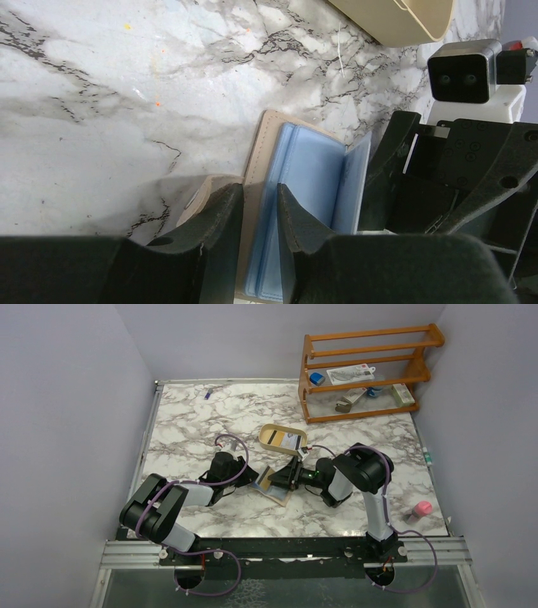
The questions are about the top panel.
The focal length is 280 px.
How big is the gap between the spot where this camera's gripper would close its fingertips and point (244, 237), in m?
0.032

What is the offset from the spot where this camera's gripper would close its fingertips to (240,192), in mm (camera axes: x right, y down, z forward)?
(-8, 0, -12)

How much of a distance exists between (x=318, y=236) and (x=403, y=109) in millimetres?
255

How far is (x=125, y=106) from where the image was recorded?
4.38 inches

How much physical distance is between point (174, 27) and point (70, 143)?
0.212 feet

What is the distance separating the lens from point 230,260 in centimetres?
10.9

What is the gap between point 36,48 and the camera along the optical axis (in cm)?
9.1

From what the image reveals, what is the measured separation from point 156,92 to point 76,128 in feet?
0.111

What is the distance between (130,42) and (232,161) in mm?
72

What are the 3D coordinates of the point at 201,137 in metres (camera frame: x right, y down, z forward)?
(-0.034, -0.009, 0.136)

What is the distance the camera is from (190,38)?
0.414 feet

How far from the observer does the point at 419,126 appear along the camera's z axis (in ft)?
0.759

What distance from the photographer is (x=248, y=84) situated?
151 millimetres

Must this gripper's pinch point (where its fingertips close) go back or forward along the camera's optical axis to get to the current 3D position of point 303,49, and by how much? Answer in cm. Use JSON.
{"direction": "forward", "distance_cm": 2.8}

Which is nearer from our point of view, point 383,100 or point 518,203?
point 518,203

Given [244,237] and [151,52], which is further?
[244,237]

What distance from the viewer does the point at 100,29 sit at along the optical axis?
102 mm

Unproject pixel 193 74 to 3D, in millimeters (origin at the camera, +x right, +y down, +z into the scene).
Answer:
(-37, -38, 129)

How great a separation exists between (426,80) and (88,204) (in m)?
0.350

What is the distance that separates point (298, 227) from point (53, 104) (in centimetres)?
9.5

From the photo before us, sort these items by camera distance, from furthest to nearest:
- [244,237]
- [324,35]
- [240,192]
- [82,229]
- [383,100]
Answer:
1. [383,100]
2. [324,35]
3. [244,237]
4. [240,192]
5. [82,229]

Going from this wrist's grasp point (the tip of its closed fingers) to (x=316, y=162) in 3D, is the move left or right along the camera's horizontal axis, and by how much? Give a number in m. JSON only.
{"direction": "right", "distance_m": 0.037}

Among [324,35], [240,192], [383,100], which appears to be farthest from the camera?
[383,100]

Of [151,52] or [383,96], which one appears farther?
[383,96]

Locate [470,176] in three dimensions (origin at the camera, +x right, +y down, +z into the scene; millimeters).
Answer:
(140, 15, 191)

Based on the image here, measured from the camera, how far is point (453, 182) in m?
0.199

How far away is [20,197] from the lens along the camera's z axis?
93mm
